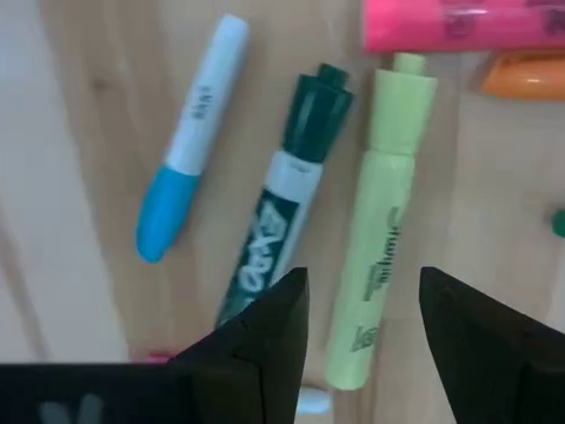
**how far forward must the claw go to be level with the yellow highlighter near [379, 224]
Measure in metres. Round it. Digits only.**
0.02

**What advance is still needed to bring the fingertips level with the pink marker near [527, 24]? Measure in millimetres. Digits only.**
18

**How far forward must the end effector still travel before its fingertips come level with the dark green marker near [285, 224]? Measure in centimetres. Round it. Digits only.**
2

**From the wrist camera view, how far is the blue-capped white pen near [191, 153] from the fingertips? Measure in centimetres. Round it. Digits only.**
7

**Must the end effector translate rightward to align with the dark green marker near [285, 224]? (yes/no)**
No.

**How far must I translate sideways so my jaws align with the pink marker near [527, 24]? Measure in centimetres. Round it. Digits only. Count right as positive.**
4

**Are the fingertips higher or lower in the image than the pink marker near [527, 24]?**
Lower.

